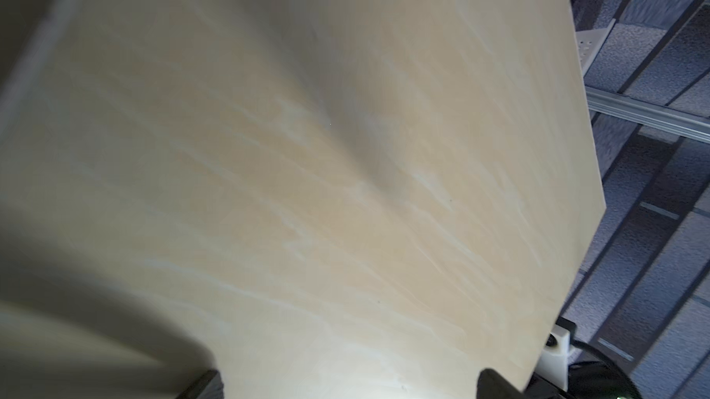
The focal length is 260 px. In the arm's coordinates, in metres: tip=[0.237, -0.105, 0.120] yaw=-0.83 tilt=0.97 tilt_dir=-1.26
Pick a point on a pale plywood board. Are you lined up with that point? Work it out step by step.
Pale plywood board: pixel (303, 191)
Spot straight below the gripper: (285, 325)
Error right in the image ≈ 0.030 m
Error up in the image ≈ 0.040 m
Image right, in the arm's axes = (cos(yaw), sin(yaw)) = (cos(-0.83), sin(-0.83)) = (0.675, -0.738)
Image up, in the arm's axes = (-sin(yaw), cos(yaw)) = (0.738, 0.675)
Move = error right · image right + error up · image up = 0.030 · (0.675, -0.738) + 0.040 · (0.738, 0.675) = (0.050, 0.005) m
New position = tip + move = (0.237, -0.105) + (0.050, 0.005) = (0.287, -0.100) m
Length of the move = √(0.050² + 0.005²) = 0.050 m
Lined up (within 0.02 m)? 0.050 ≥ 0.02, so no
